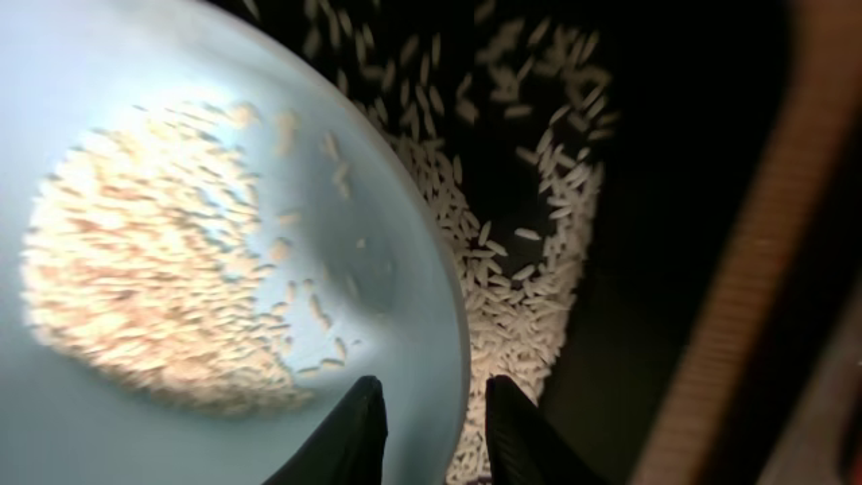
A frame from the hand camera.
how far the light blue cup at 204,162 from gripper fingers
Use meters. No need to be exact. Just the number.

0.08

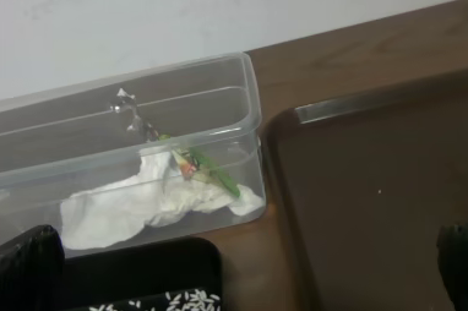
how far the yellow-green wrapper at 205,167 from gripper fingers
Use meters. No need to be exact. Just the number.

0.20

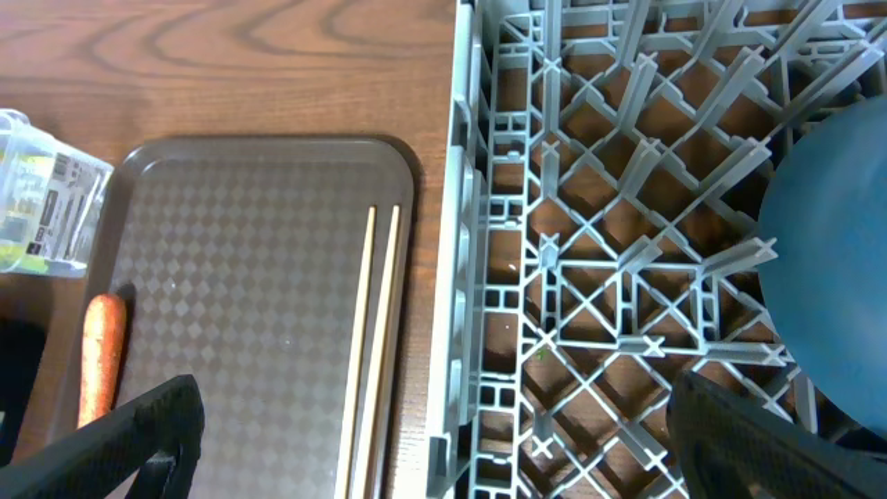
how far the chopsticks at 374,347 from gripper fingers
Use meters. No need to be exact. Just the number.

0.25

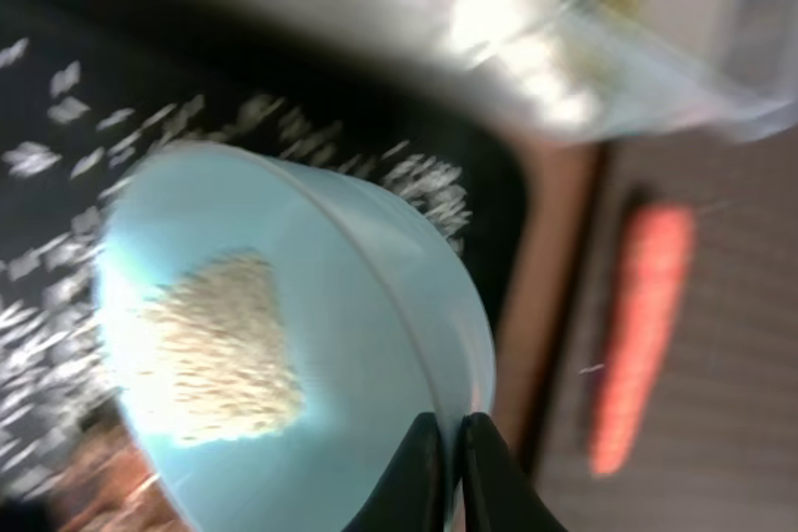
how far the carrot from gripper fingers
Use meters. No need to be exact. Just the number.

0.16

